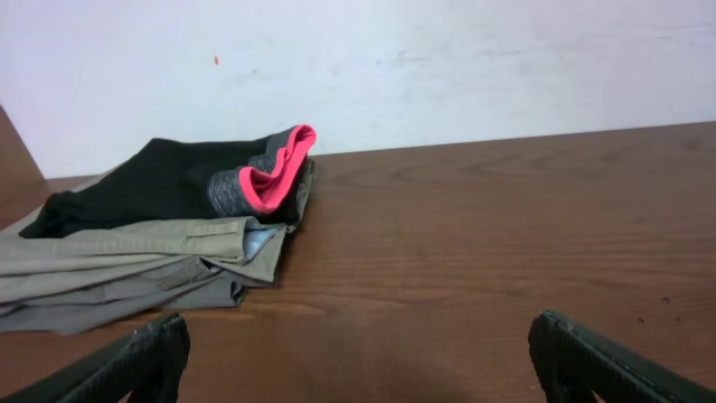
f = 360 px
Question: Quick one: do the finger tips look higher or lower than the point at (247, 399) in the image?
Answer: Higher

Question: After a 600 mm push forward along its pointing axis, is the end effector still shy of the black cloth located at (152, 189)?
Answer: No

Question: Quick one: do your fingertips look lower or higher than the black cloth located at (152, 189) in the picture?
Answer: Lower

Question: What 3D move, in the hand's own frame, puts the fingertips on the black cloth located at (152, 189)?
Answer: 226 mm left, 88 mm down, 285 mm forward

